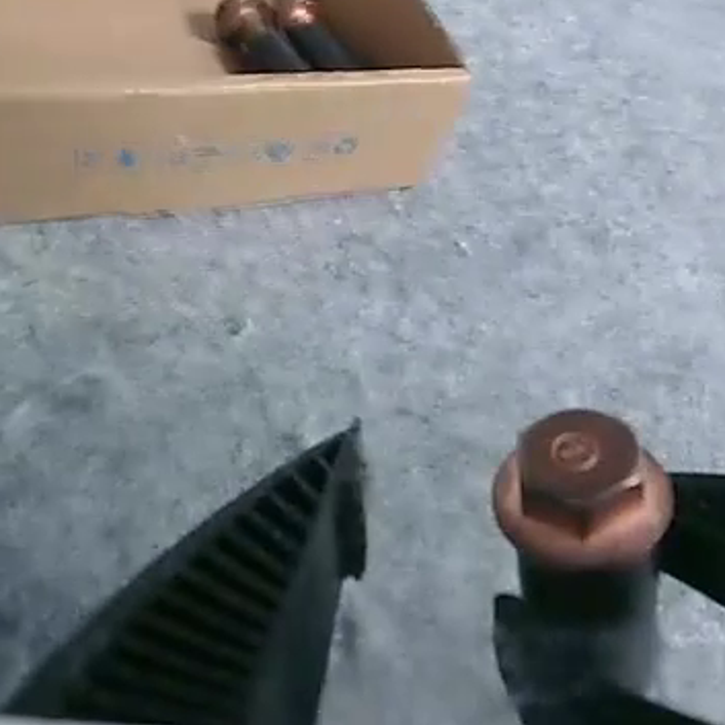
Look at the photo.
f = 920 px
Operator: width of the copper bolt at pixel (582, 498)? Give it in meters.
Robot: Approximately 0.018 meters
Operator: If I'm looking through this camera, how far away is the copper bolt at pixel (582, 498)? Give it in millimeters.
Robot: Approximately 97 millimeters
